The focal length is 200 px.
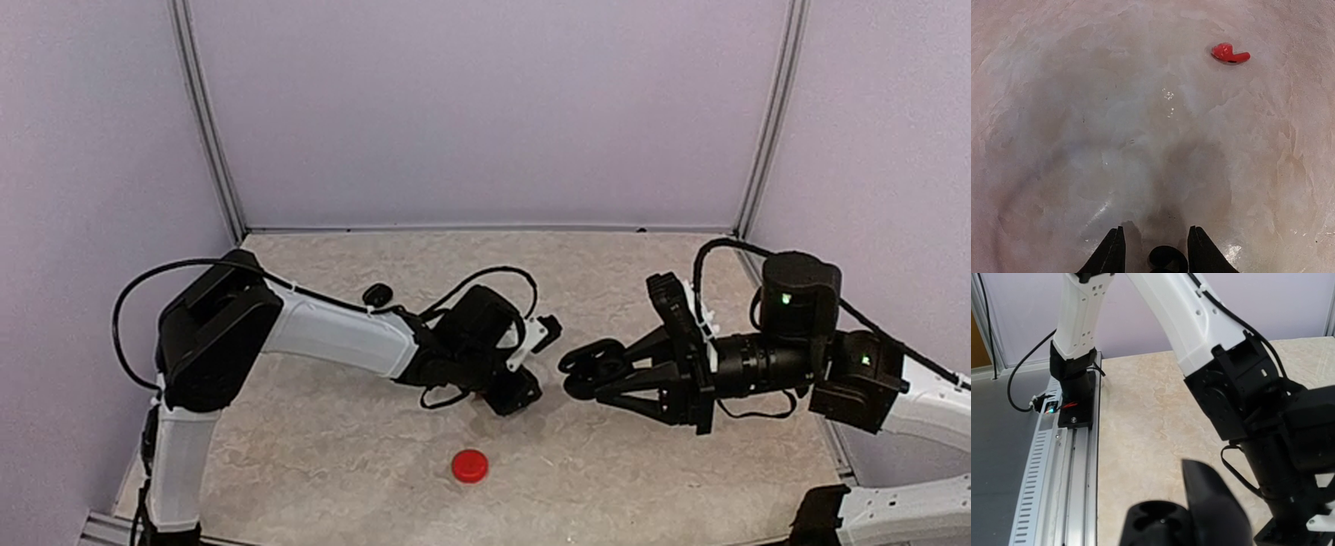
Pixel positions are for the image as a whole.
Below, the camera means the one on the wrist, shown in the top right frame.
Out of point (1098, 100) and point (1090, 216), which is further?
point (1098, 100)

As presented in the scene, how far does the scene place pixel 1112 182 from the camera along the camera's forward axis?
11.2 cm

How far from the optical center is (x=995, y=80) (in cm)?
13.1

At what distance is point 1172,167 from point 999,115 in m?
0.14

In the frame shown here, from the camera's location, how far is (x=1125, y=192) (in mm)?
111

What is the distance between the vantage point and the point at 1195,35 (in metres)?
0.15

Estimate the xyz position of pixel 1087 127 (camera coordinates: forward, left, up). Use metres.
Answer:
(0.122, 0.041, 0.006)

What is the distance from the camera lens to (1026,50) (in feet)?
0.46

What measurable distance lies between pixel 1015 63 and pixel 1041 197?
0.375 ft

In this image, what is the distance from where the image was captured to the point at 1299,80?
5.52 inches

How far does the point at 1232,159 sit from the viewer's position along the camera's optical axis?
0.389 feet

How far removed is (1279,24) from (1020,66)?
253mm

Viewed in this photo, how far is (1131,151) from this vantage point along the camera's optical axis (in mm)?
118

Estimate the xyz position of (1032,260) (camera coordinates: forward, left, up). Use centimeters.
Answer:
(9.5, 7.7, -7.9)

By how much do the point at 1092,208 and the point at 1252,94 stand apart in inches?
5.21

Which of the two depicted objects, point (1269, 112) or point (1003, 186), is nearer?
point (1003, 186)
